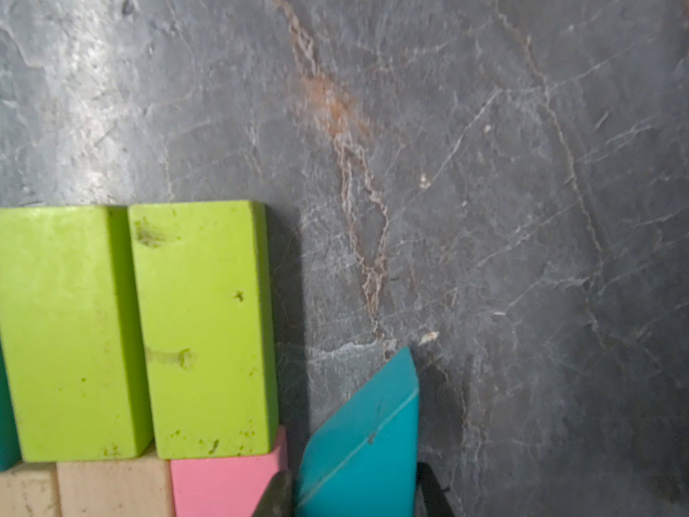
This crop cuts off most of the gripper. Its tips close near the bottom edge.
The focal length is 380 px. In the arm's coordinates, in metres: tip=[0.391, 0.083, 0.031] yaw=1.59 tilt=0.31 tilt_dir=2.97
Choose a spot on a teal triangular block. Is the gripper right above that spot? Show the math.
Teal triangular block: pixel (363, 487)
Spot straight below the gripper: (348, 503)
Error right in the picture ~ 0.002 m
Error up in the picture ~ 0.013 m
Picture right, in the arm's axes = (cos(yaw), sin(yaw)) = (cos(1.59), sin(1.59)) = (-0.019, 1.000)
Picture up, in the arm's axes = (-sin(yaw), cos(yaw)) = (-1.000, -0.019)
Move = error right * picture right + error up * picture up = 0.002 * (-0.019, 1.000) + 0.013 * (-1.000, -0.019) = (-0.013, 0.002) m
Target = tip + move = (0.391, 0.083) + (-0.013, 0.002) = (0.378, 0.085) m
Length of the move = sqrt((-0.013)**2 + 0.002**2) = 0.013 m
Lined up (within 0.02 m)? 0.013 < 0.02, so yes
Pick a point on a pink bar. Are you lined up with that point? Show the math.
Pink bar: pixel (217, 516)
Spot straight below the gripper: (348, 503)
Error right in the picture ~ -0.035 m
Error up in the picture ~ -0.008 m
Picture right, in the arm's axes = (cos(yaw), sin(yaw)) = (cos(1.59), sin(1.59)) = (-0.019, 1.000)
Picture up, in the arm's axes = (-sin(yaw), cos(yaw)) = (-1.000, -0.019)
Move = error right * picture right + error up * picture up = -0.035 * (-0.019, 1.000) + (-0.008) * (-1.000, -0.019) = (0.009, -0.035) m
Target = tip + move = (0.391, 0.083) + (0.009, -0.035) = (0.400, 0.048) m
Length of the move = sqrt(0.009**2 + (-0.035)**2) = 0.036 m
Lined up (within 0.02 m)? 0.036 >= 0.02, so no
